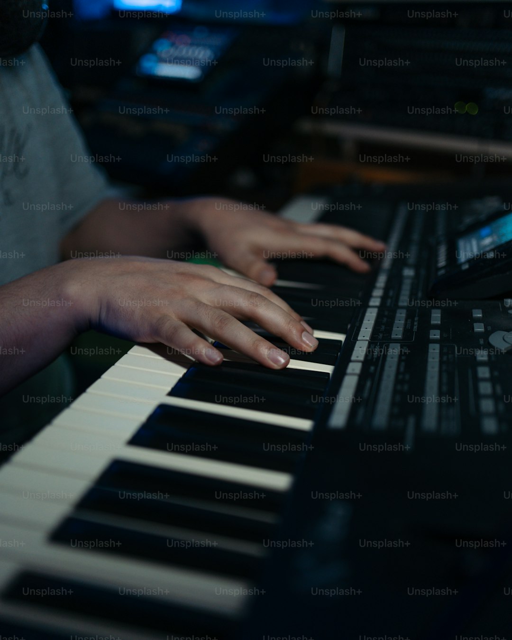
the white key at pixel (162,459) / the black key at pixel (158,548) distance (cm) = 4.8
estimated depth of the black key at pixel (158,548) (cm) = 36.3
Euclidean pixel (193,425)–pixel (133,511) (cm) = 6.0
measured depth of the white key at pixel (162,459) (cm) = 40.1
